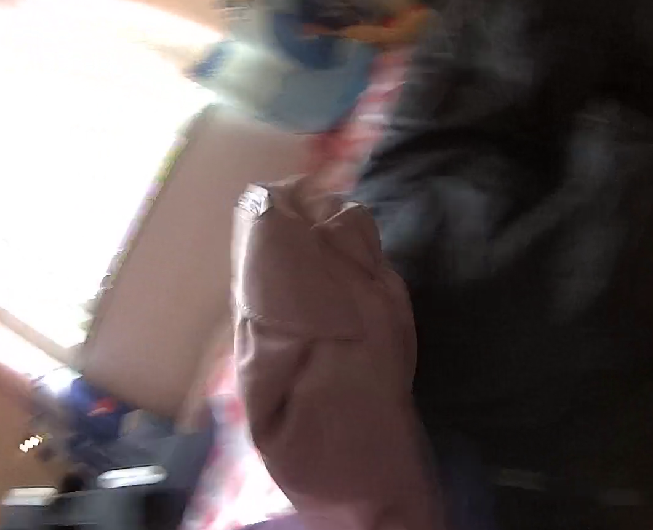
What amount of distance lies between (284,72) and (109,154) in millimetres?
619

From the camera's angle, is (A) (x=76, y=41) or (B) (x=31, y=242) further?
(B) (x=31, y=242)

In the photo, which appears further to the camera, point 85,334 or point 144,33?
point 85,334

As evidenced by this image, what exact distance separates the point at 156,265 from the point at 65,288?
43.8 centimetres

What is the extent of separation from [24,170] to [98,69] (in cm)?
45.9

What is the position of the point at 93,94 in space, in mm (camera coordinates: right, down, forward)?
(-722, -561, 943)

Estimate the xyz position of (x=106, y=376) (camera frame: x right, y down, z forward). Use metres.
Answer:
(-0.716, 0.345, 1.041)

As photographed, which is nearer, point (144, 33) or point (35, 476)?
point (144, 33)

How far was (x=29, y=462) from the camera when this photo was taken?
1028 millimetres

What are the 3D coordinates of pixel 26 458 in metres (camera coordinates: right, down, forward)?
(-1.226, 0.741, 1.023)

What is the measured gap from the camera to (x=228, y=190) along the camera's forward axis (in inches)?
41.40

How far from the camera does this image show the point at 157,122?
100.5 centimetres

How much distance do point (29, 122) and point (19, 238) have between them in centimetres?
41.9

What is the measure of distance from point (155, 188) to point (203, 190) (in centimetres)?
15.7

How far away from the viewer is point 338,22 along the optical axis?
1.004 meters

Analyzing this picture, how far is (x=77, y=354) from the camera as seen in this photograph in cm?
103.2

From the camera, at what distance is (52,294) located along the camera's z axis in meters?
1.107

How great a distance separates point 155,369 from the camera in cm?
107.4

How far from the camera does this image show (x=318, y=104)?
37.33 inches

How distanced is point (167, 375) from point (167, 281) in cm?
30.1

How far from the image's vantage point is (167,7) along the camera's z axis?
83.9cm
